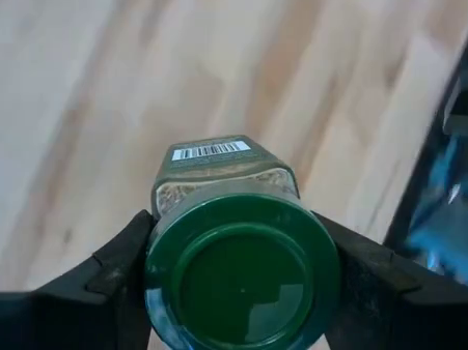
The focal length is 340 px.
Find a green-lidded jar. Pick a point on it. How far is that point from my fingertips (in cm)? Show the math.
Where the fingertips would meet: pixel (228, 225), depth ~ 11.0 cm
Green-lidded jar: pixel (242, 267), depth ~ 7.6 cm
Ahead = object depth - fingertip depth = 7.6 - 11.0 = -3.4 cm
Right of the fingertips ~ 0.0 cm
Down from the fingertips ~ 0.4 cm
Distance = sqrt(ahead**2 + right**2 + down**2) = sqrt((-3.4)**2 + 0.0**2 + 0.4**2) = 3.4 cm
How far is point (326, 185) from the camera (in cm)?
26.3
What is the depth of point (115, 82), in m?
0.207
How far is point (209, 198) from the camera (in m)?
0.076
